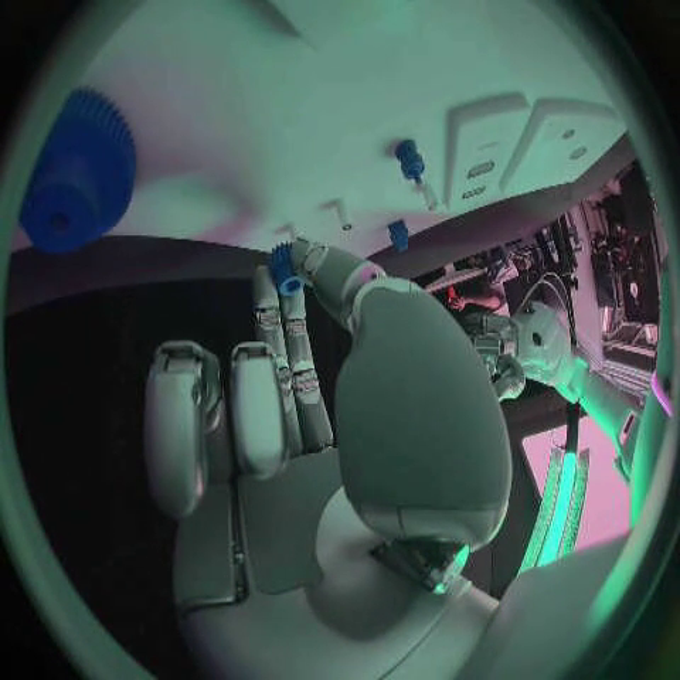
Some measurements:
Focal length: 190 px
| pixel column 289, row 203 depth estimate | 11.1 centimeters |
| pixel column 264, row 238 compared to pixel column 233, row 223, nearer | pixel column 233, row 223 |
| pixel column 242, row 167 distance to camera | 7.2 centimeters |
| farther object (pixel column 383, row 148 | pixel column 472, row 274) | pixel column 472, row 274 |
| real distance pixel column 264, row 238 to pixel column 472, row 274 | 153.2 centimeters |
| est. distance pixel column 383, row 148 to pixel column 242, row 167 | 7.7 centimeters |
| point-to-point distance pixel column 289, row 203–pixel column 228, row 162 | 5.0 centimeters |
